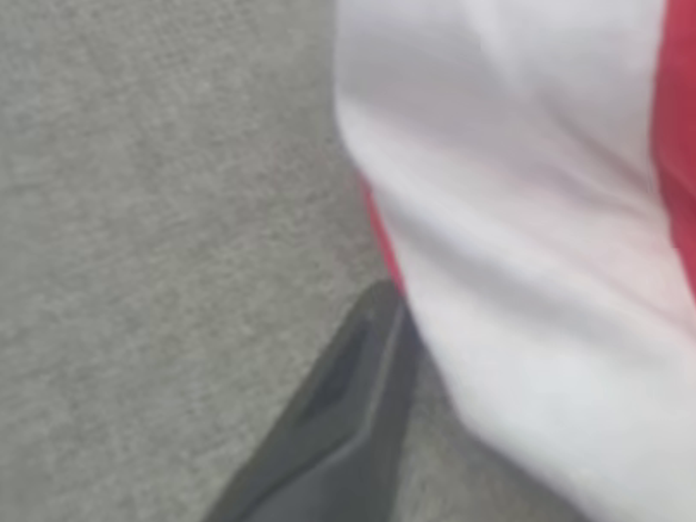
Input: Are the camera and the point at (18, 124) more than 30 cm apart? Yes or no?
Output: No.
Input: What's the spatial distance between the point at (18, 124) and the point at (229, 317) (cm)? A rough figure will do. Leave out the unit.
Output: 4
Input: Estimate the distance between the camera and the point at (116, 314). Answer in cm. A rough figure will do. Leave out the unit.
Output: 10
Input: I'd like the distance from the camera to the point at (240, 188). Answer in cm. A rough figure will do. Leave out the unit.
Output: 11
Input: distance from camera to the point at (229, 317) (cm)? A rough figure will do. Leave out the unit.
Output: 10
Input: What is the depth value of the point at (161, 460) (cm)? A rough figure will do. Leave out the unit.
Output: 9
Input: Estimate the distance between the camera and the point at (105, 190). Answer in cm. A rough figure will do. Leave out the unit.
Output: 11
